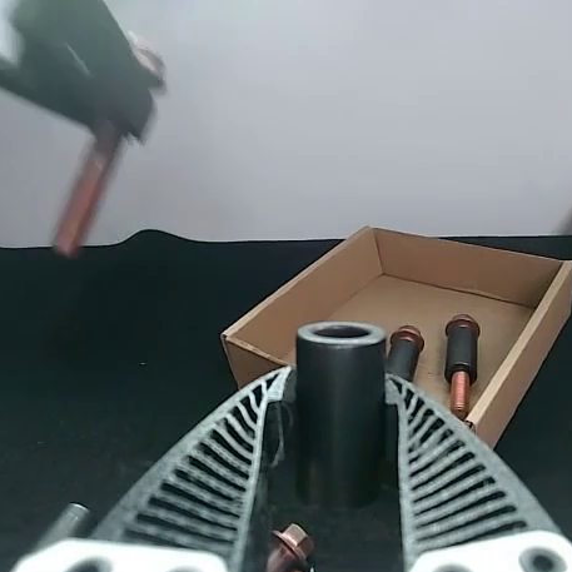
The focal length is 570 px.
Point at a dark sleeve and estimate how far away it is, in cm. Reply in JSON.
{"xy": [341, 432], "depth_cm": 11.8}
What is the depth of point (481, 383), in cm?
32.4
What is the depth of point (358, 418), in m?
0.118
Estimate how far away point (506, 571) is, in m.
0.075
